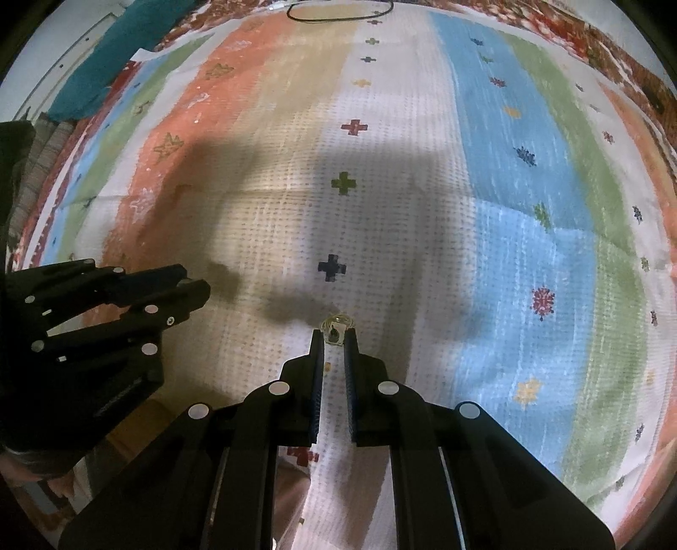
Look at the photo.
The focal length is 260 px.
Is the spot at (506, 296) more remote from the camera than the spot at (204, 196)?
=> no
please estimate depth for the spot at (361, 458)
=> approximately 12.2 centimetres
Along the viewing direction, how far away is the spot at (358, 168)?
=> approximately 16.4 centimetres
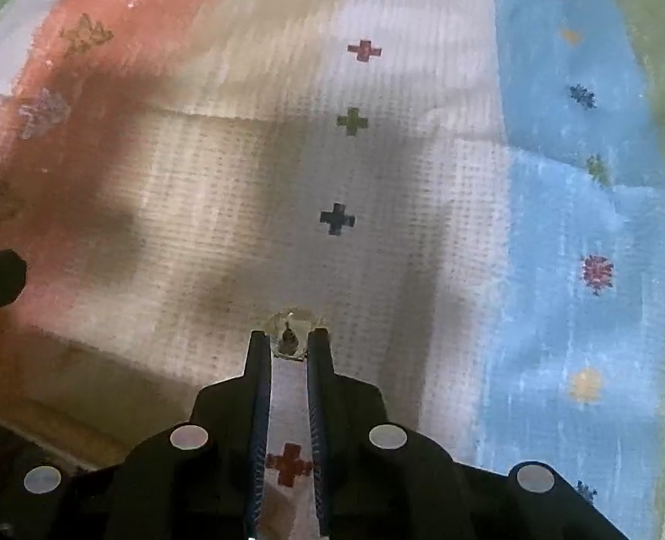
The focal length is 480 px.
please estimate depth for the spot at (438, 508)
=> approximately 6.8 centimetres
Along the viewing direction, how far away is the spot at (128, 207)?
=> approximately 22.6 centimetres
